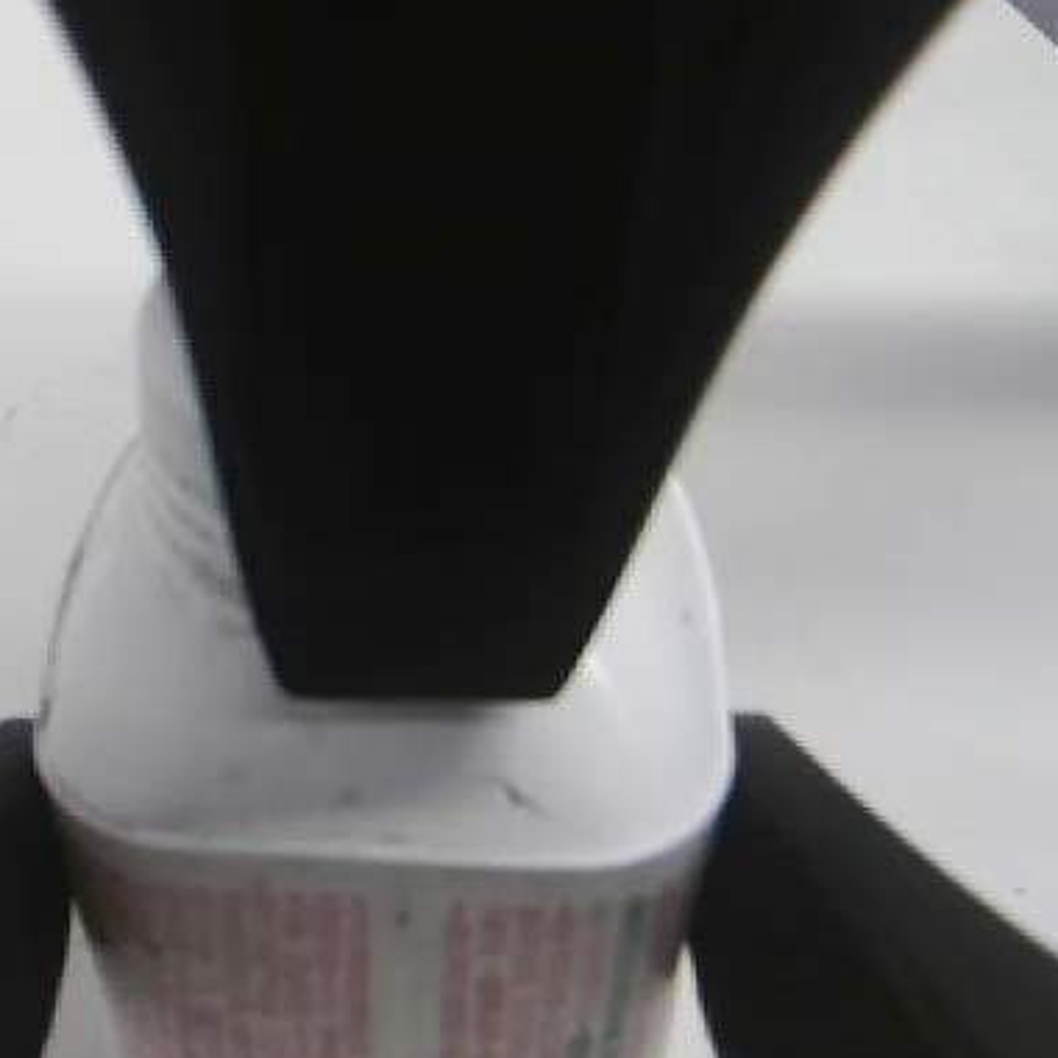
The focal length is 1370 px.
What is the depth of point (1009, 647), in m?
0.250
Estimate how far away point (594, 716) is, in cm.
10.0
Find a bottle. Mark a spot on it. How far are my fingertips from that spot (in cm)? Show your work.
Where the fingertips would meet: pixel (377, 780), depth ≈ 12.0 cm
Bottle: pixel (380, 917), depth ≈ 9.9 cm
Forward = object depth - fingertip depth = 9.9 - 12.0 = -2.1 cm
Right of the fingertips ≈ 0.0 cm
Down from the fingertips ≈ 0.4 cm
Distance = sqrt(forward^2 + right^2 + down^2) = sqrt((-2.1)^2 + 0.0^2 + 0.4^2) = 2.1 cm
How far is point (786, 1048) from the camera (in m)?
0.098
